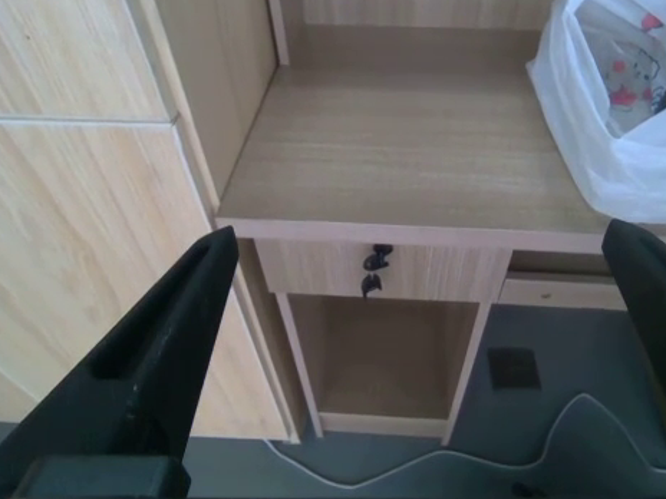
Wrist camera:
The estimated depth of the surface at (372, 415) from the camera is 0.836 m.
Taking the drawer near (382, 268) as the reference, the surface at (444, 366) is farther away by 0.361 m.
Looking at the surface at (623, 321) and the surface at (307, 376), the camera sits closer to the surface at (307, 376).
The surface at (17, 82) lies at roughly 0.370 m from the camera.
